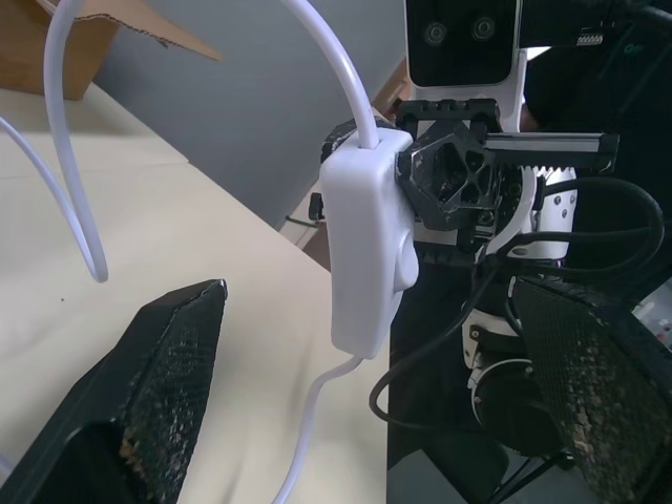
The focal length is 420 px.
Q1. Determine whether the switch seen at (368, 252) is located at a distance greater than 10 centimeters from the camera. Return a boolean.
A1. false

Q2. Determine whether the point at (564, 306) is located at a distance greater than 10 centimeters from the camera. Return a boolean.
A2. false

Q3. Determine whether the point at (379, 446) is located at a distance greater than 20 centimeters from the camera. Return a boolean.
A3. true

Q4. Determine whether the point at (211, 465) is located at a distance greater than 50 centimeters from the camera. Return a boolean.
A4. false

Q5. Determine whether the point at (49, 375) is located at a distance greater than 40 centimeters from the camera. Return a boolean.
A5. false

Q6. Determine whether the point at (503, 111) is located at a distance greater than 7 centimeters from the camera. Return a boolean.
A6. true

